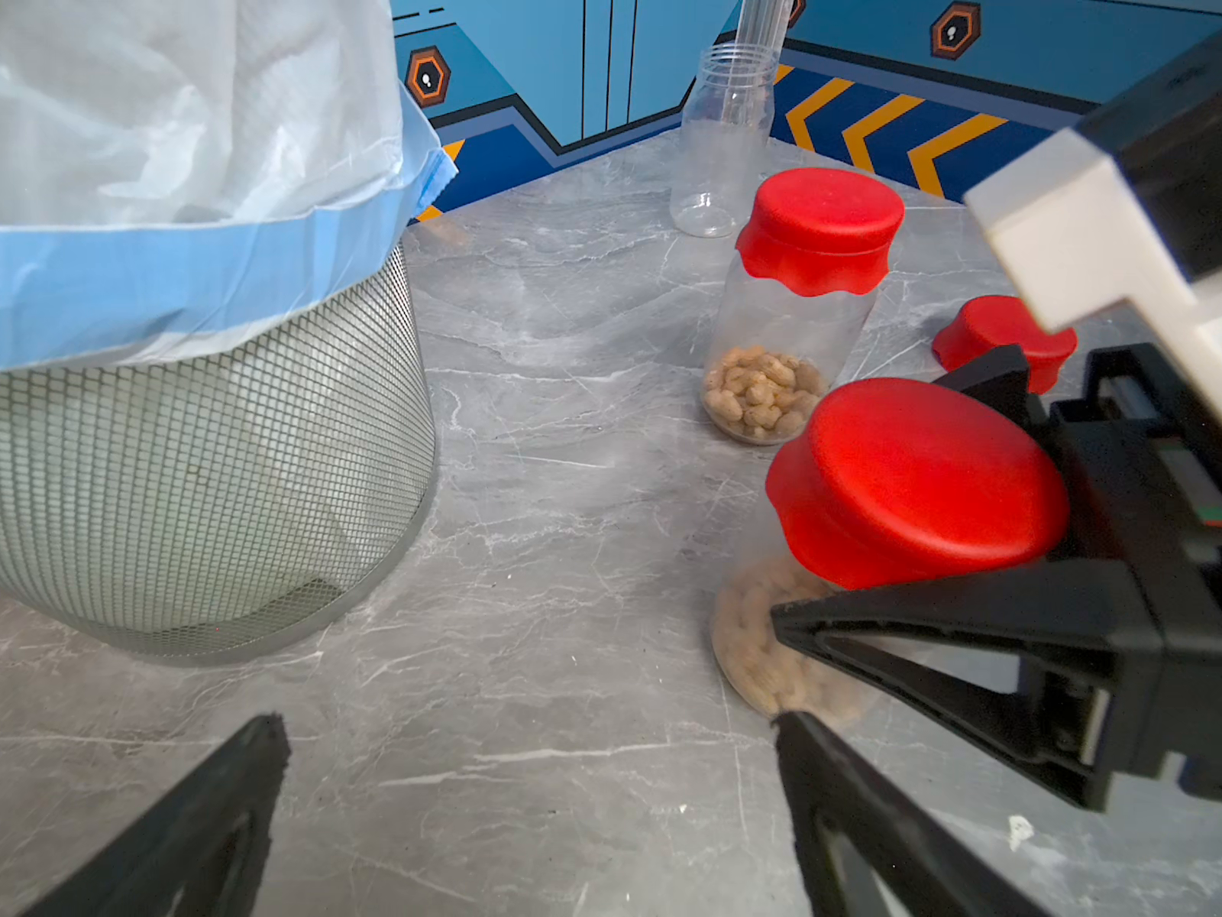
Which one's further back, the jar at (807, 272) or the red lid at (910, 488)?

The jar

Report the point-to-point distance between the jar at (807, 272) and the red lid at (910, 488). In centimetres, please.

13.6cm

What's the actual width across the jar at (807, 272), in centimetres?

7.0cm

